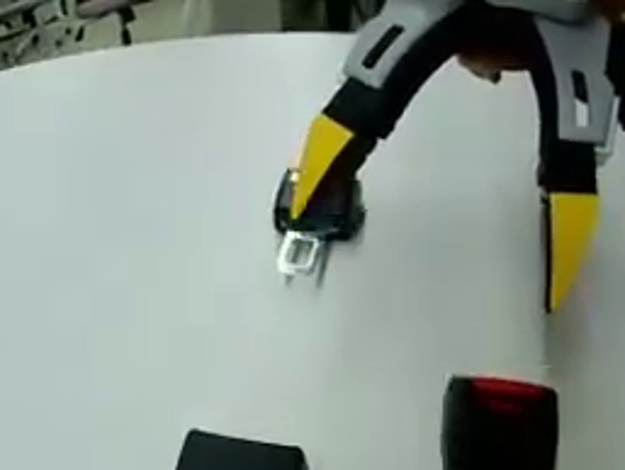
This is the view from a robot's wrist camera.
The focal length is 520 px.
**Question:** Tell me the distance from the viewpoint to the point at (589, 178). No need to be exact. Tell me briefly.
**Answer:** Around 8in.

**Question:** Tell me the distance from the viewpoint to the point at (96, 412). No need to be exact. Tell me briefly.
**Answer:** Around 9in.

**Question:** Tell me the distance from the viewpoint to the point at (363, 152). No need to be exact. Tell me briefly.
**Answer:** Around 9in.

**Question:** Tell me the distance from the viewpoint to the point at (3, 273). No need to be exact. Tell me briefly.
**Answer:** Around 13in.

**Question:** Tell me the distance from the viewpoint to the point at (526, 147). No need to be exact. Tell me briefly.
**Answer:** Around 16in.

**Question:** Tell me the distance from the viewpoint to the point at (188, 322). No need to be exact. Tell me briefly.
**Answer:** Around 11in.

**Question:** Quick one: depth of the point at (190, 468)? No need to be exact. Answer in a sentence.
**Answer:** I'd say 7in.

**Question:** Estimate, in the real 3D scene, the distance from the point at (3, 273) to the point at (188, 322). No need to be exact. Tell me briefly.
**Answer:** roughly 6in

